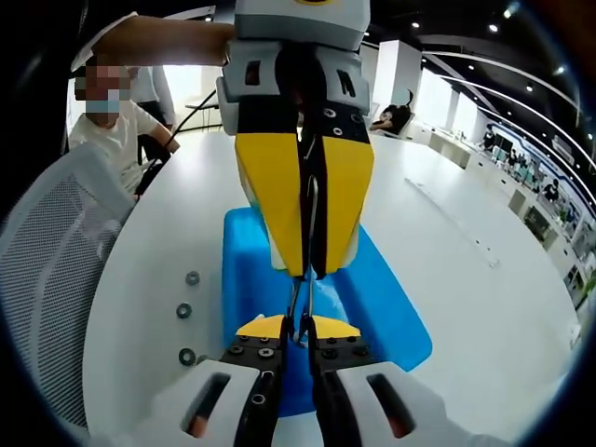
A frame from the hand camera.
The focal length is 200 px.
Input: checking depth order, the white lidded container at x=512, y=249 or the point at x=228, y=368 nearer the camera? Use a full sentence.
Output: I can't find the white lidded container in this picture.
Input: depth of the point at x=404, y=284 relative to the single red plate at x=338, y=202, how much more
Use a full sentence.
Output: This photo doesn't show any single red plate.
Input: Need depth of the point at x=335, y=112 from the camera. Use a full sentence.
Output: The camera is separated from the point at x=335, y=112 by 2.8 in.
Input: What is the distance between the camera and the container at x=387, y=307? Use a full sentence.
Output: Seen from the camera, the container at x=387, y=307 lies at a depth of 5.1 in.
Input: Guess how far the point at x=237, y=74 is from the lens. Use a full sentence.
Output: Measured from the camera, the point at x=237, y=74 is 2.6 in away.
